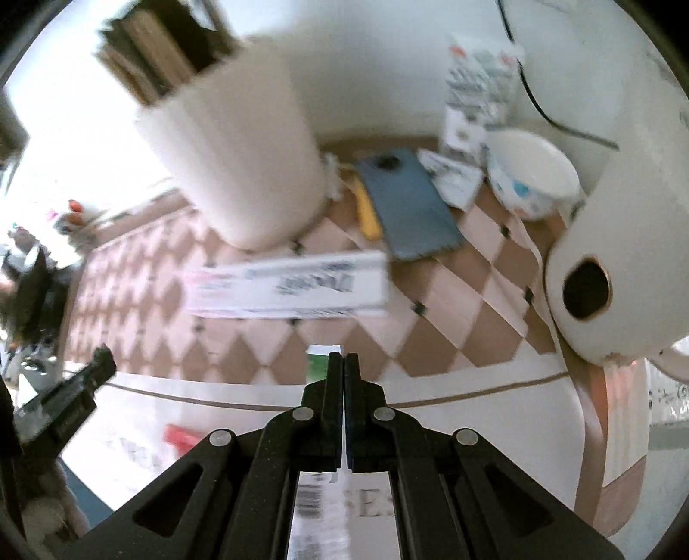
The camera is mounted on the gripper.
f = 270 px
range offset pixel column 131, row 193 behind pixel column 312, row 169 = 0.107 meters
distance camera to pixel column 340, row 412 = 0.084 meters
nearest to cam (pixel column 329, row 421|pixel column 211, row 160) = pixel column 329, row 421
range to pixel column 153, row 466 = 0.206 meters
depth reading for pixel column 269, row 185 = 0.246 meters
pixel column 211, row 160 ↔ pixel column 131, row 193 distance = 0.364 meters
